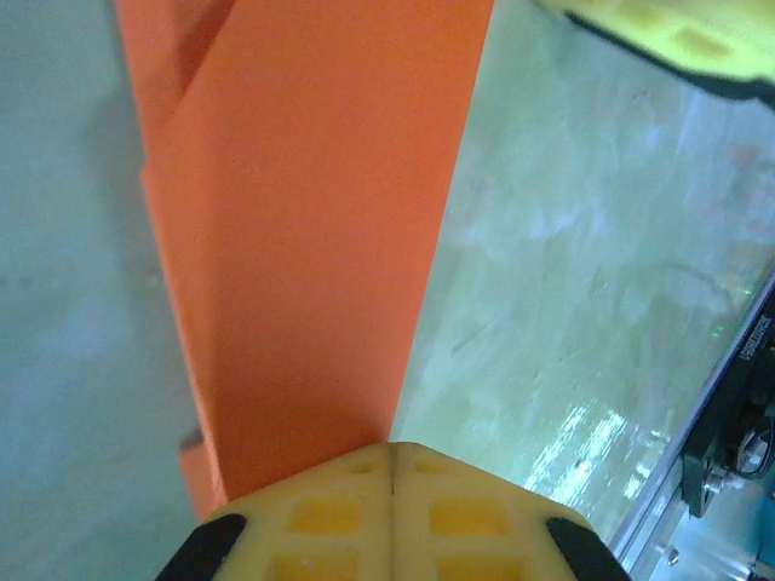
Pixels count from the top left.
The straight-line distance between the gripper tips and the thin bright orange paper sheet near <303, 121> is 2.5 inches.
